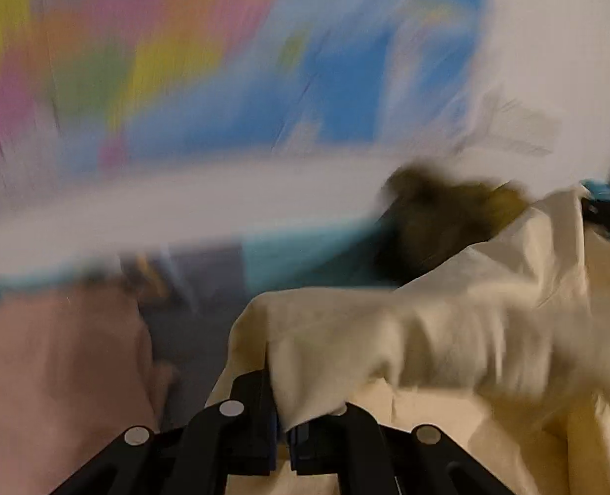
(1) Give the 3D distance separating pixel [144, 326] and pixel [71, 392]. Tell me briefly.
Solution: Best guess: 11.4 cm.
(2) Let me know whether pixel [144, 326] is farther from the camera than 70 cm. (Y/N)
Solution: N
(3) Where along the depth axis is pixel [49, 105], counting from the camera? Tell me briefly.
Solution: Approximately 14.4 cm.
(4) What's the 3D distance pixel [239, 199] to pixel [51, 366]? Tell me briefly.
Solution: My estimate is 25.0 cm.
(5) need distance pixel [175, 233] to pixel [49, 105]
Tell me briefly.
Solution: Around 16.6 cm.
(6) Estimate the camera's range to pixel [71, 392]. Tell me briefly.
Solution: Somewhere near 18.8 cm.
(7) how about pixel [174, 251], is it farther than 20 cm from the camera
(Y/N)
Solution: Y
